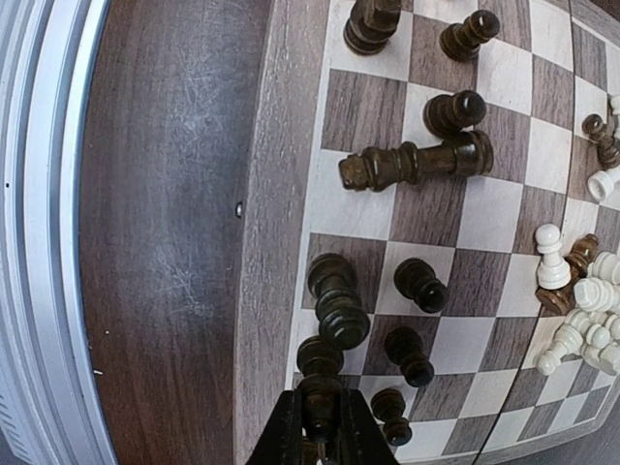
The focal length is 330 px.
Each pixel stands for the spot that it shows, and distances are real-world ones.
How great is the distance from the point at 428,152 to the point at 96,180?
0.486 feet

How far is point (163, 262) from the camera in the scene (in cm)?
14.4

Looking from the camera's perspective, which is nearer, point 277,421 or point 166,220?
point 277,421

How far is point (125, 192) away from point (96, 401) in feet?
0.455

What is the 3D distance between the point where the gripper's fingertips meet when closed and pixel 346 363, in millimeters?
42

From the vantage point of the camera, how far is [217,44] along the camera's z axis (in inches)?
5.01

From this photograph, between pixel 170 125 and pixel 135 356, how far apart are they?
123 millimetres

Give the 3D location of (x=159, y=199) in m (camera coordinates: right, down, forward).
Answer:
(-0.071, -0.014, 0.139)

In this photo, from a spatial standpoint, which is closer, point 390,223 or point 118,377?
point 390,223

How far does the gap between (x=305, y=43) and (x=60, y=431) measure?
0.294 metres

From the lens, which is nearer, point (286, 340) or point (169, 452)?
point (286, 340)

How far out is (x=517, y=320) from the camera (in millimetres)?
134

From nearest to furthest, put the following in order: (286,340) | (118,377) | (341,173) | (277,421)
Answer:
(277,421) → (341,173) → (286,340) → (118,377)

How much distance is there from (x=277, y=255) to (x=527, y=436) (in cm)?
20.0

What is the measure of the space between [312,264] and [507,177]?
89 mm

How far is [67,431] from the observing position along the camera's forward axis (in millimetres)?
162

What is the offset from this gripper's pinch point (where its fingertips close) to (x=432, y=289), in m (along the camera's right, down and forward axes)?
(0.036, -0.035, 0.009)

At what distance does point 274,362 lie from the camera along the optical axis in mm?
131

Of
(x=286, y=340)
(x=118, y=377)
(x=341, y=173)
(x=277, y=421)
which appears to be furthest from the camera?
(x=118, y=377)

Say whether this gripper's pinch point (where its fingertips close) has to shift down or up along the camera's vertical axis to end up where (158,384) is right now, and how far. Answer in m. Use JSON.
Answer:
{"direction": "down", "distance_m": 0.032}

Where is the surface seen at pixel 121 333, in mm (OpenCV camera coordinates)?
(-104, 56, 150)

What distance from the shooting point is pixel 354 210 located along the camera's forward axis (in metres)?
0.120

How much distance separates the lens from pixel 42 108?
12.4 centimetres

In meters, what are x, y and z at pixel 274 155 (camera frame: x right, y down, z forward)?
(-0.014, -0.027, 0.115)

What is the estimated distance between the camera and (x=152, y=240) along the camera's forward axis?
0.466 ft

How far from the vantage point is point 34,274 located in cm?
14.0

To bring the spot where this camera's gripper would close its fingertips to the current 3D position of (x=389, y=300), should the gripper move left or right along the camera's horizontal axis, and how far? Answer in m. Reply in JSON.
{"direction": "right", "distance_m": 0.028}
